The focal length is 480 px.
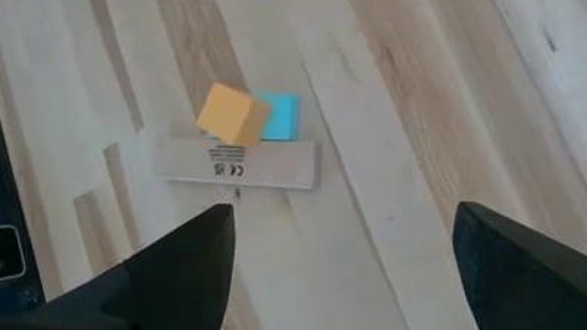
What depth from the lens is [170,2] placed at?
0.361m

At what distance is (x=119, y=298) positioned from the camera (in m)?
0.065

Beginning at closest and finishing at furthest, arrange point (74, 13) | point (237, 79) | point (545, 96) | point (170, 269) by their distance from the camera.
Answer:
point (170, 269), point (545, 96), point (237, 79), point (74, 13)

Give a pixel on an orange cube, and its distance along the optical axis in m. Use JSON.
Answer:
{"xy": [228, 112], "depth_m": 0.288}

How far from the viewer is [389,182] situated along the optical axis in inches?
11.62

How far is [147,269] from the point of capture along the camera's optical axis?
0.074m

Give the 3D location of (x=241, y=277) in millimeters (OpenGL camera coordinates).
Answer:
(-36, -77, -332)

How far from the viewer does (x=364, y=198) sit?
30.1 cm

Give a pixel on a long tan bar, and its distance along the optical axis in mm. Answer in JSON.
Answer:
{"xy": [235, 165], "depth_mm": 320}

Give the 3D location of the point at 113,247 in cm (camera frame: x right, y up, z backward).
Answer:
(-13.9, -6.4, -37.4)

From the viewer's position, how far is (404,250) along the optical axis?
0.291 metres

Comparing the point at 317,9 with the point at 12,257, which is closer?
the point at 317,9

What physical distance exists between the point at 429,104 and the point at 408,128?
1.9 cm

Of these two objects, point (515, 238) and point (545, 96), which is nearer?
point (515, 238)

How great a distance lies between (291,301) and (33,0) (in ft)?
1.127

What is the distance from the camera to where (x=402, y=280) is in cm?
29.1

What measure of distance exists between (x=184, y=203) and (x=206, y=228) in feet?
0.878

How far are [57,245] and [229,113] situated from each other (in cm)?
21.2

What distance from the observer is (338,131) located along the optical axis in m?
0.308
